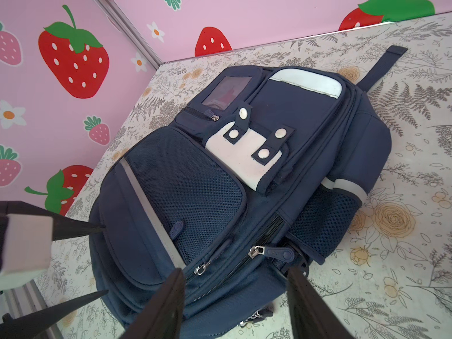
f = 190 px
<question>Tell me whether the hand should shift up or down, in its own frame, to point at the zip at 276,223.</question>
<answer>It's down.</answer>
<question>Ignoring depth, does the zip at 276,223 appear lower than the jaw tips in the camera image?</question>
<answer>No.</answer>
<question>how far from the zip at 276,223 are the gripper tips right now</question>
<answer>It measures 106 millimeters.</answer>
